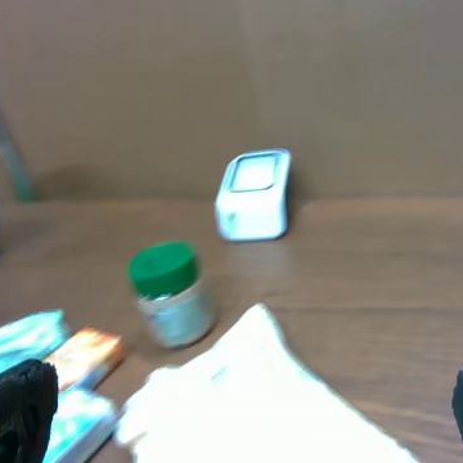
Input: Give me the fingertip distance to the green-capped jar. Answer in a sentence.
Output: I'd put it at 29.6 cm.
